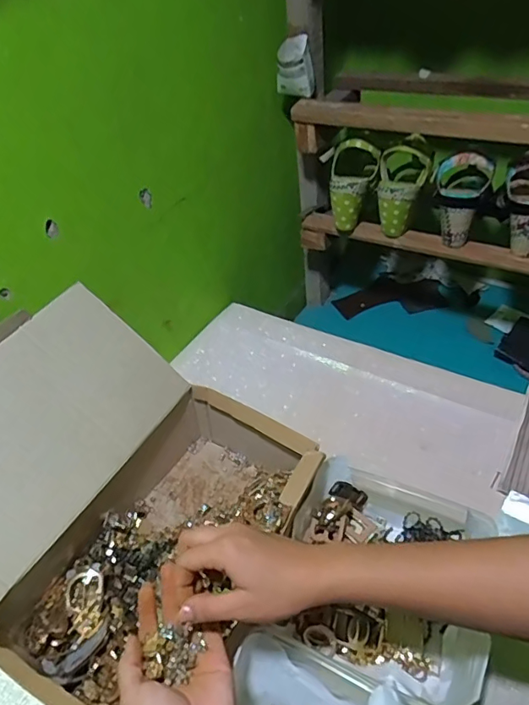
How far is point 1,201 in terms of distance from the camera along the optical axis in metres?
0.514

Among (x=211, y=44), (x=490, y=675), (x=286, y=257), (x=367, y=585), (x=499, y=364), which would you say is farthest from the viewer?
(x=286, y=257)

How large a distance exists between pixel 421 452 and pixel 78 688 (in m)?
0.468

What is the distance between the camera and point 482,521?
0.535 metres

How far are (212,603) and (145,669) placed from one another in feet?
0.255

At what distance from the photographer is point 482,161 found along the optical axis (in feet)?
2.453

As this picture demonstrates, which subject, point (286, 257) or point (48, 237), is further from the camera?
point (286, 257)

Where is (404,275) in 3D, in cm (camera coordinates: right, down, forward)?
(33.2, -18.2, 120.6)

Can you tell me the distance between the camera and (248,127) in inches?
35.12

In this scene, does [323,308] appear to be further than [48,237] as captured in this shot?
Yes

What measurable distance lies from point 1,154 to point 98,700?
536mm

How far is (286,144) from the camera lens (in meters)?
0.953

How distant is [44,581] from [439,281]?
998mm

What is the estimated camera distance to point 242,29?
0.768m

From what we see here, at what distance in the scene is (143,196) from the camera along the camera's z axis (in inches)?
26.82

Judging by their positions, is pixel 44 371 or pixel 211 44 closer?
pixel 44 371

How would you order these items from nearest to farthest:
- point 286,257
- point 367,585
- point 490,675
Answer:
point 367,585
point 490,675
point 286,257

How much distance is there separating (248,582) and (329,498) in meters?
0.235

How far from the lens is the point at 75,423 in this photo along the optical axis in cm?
57.1

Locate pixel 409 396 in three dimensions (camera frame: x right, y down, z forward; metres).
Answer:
(0.210, 0.063, 0.737)

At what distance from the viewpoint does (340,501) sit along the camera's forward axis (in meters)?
0.581

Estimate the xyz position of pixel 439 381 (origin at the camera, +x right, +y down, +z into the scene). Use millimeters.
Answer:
(259, 43, 750)

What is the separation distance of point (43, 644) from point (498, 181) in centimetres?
93.1
